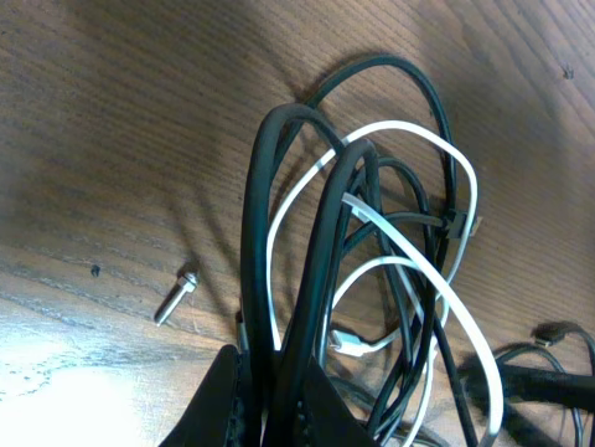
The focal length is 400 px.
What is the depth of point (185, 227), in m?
0.151
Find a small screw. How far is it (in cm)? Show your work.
Location: (187, 281)
Opposite edges: (154, 319), (195, 274)
Span in pixels = sqrt((195 - 154)**2 + (319 - 274)**2) = 61 px
Physical span ~ 2.2 cm
Distance = focal length * physical span / span in pixels = 400 * 2.2 / 61 = 14.4 cm
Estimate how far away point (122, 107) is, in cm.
13.7
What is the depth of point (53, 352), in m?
0.134
